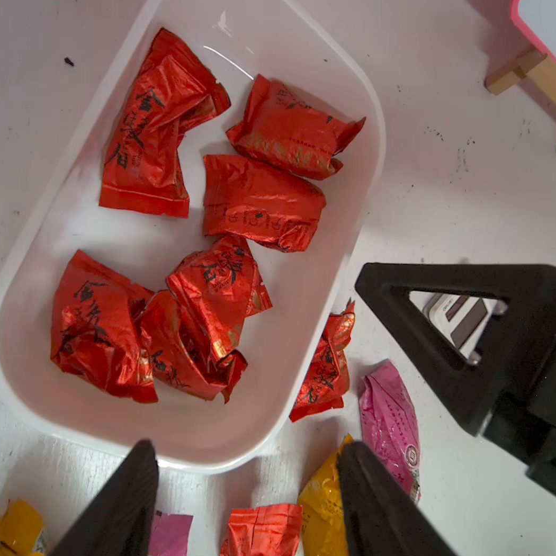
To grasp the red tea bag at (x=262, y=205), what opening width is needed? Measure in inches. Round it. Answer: roughly 2 inches
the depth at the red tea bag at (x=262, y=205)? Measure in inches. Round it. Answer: roughly 9 inches
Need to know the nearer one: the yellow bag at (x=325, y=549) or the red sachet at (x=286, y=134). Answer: the red sachet
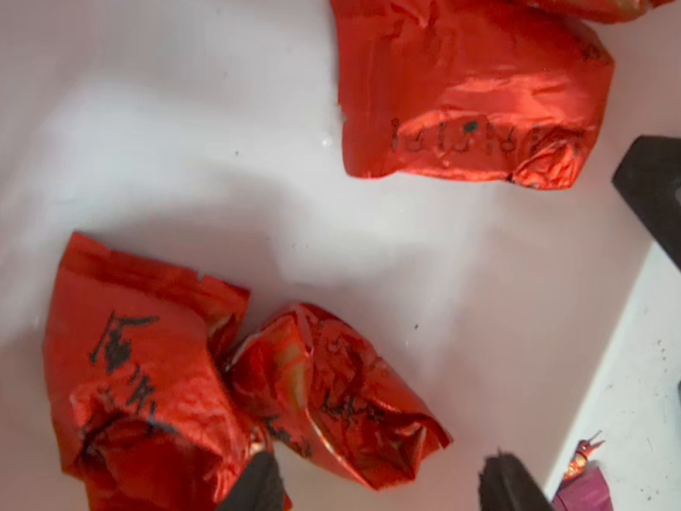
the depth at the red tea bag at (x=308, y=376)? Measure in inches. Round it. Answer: roughly 6 inches
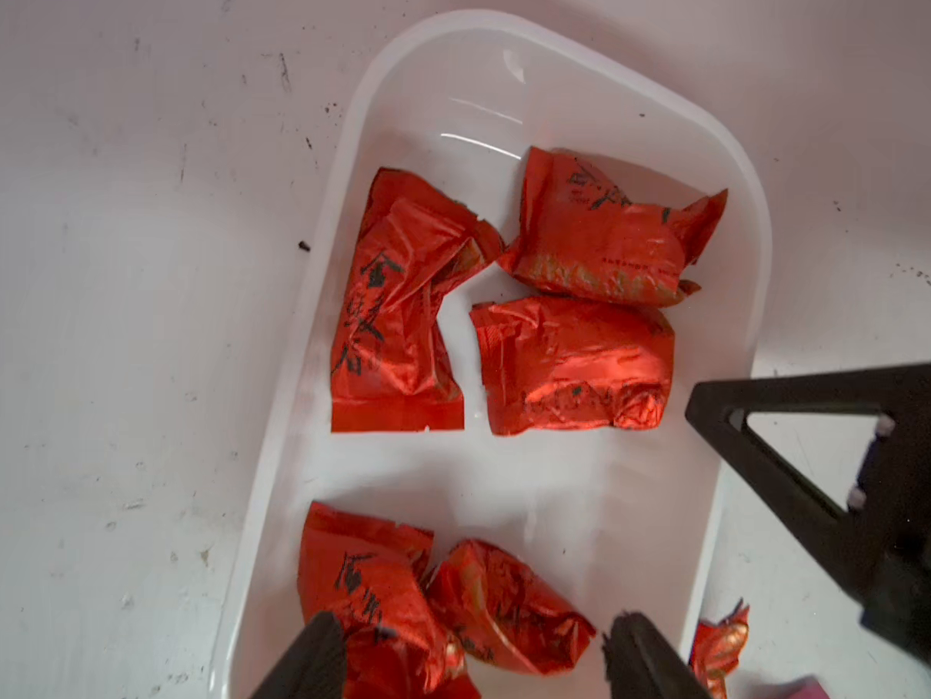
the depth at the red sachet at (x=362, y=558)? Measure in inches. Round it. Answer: roughly 8 inches
